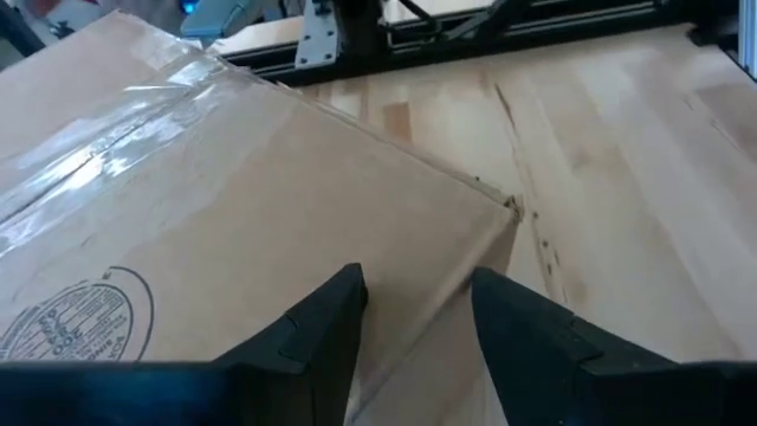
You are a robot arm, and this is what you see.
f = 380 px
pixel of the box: (237, 213)
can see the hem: No.
